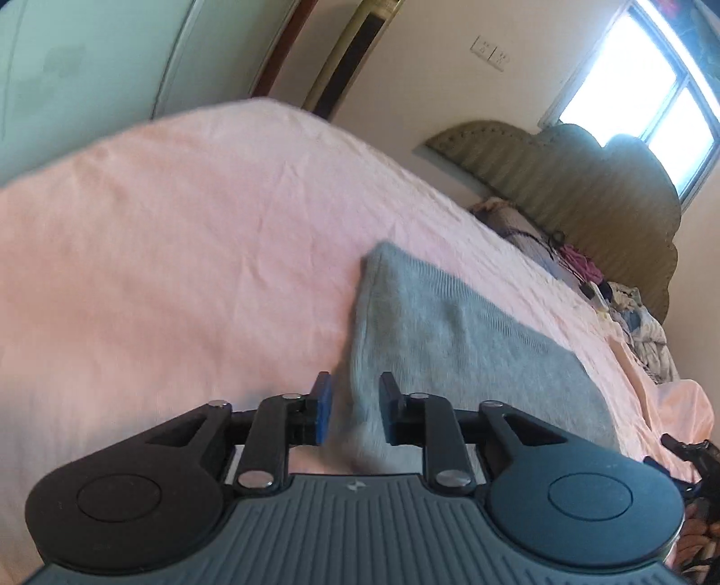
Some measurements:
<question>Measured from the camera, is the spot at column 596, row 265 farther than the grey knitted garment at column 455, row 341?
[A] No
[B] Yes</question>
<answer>[B]</answer>
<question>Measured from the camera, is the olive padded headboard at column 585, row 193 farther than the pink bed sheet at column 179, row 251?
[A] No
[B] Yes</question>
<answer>[B]</answer>
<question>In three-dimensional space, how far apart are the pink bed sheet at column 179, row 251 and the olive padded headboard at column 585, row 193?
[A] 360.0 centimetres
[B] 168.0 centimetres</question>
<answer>[B]</answer>
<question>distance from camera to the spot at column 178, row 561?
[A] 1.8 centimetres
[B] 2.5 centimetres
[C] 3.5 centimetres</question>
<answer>[C]</answer>
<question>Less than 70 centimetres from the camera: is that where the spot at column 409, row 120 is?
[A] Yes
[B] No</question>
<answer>[B]</answer>
